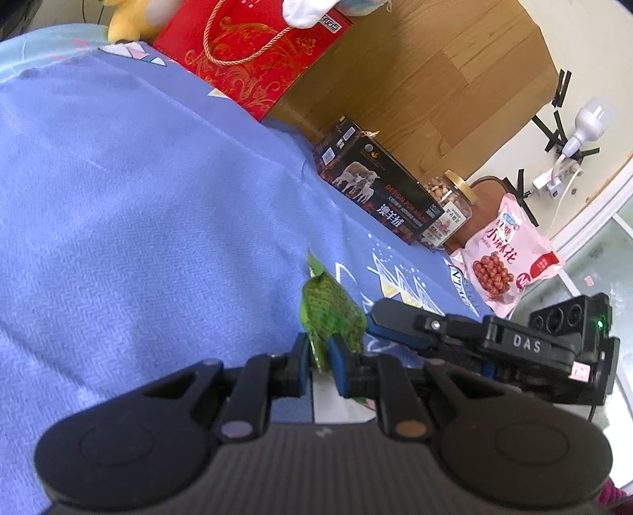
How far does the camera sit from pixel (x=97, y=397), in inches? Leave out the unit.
3

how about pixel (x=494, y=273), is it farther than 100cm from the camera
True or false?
False

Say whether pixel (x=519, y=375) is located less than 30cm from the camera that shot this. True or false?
True

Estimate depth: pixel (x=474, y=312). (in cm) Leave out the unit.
48

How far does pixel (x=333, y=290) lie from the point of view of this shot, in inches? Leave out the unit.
7

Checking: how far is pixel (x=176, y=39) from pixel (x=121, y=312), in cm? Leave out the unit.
38

